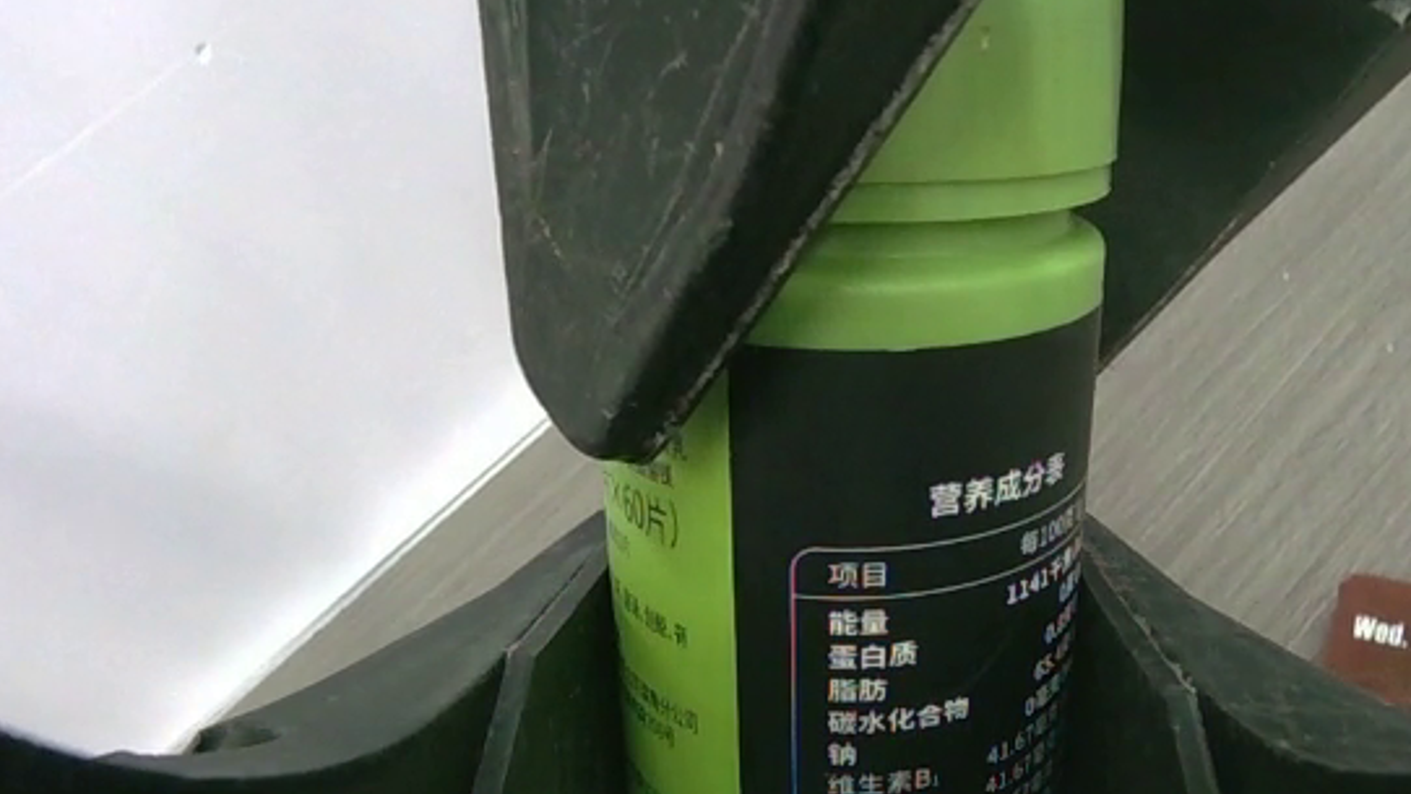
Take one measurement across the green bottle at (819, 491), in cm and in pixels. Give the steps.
Physical size ≈ 4.4 cm
Edges: (607, 474), (1082, 513)
Size in the image = √((1082 - 607)² + (513 - 474)²) = 477 px
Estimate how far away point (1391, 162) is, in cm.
48.1
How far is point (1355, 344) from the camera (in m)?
0.430
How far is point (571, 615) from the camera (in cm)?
10.4
